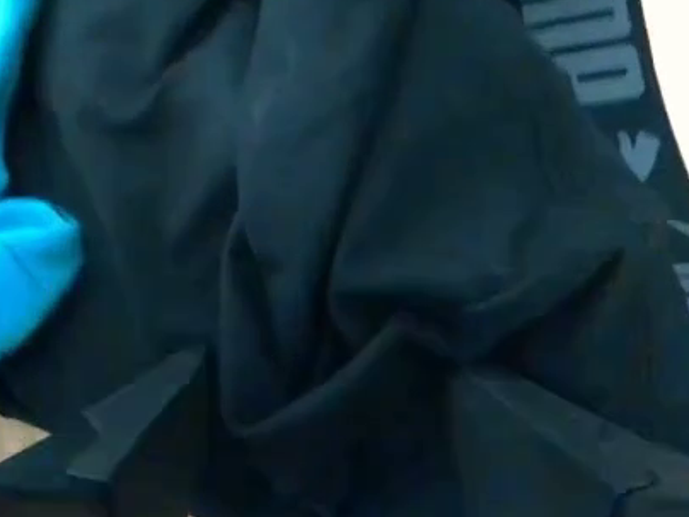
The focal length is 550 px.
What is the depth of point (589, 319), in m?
0.093
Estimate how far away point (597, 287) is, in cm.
9.3
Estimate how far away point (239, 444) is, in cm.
10.5
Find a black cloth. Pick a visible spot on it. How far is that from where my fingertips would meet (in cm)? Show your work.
Where the fingertips would meet: at (327, 383), depth: about 11.0 cm
Black cloth: at (314, 145), depth: about 9.5 cm
Forward = object depth - fingertip depth = 9.5 - 11.0 = -1.5 cm
Right of the fingertips: about -0.3 cm
Down from the fingertips: about -4.3 cm
Straight-line distance = sqrt(forward^2 + right^2 + down^2) = sqrt((-1.5)^2 + (-0.3)^2 + (-4.3)^2) = 4.6 cm
